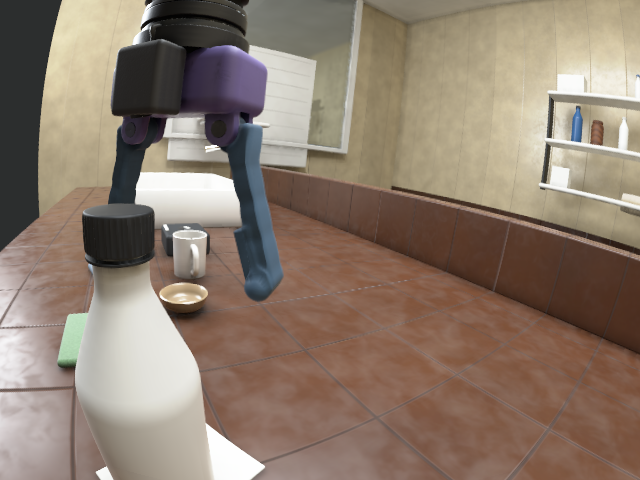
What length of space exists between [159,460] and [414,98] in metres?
3.62

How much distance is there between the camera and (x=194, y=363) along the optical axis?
0.514 ft

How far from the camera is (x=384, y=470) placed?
239mm

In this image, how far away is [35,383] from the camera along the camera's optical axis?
0.808 ft

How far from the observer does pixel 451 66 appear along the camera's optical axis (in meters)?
2.73

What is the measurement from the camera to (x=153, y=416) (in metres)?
0.12

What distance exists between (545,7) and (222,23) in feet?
10.30

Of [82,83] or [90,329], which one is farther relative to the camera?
[82,83]

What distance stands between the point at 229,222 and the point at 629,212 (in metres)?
2.18

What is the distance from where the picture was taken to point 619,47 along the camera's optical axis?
4.506 ft

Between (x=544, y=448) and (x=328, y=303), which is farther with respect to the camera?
(x=328, y=303)

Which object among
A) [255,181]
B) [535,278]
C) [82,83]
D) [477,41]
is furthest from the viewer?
[477,41]

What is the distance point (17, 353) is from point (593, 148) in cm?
250.8

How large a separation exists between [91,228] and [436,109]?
3367 millimetres

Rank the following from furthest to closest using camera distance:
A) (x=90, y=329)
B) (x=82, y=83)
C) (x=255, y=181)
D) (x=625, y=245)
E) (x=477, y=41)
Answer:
(x=477, y=41) → (x=82, y=83) → (x=625, y=245) → (x=255, y=181) → (x=90, y=329)

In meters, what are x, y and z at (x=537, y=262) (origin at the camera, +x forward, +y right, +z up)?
(0.619, 0.484, -0.050)

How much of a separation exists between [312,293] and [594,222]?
7.623 feet

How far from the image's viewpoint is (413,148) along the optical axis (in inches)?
128.25

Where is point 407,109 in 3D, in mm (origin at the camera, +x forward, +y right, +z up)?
(3274, 947, 1412)

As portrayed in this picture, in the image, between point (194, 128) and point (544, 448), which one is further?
point (194, 128)

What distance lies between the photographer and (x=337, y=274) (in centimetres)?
74.6

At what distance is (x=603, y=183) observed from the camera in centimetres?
170.3

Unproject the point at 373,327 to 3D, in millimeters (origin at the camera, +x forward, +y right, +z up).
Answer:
(513, 86, -141)
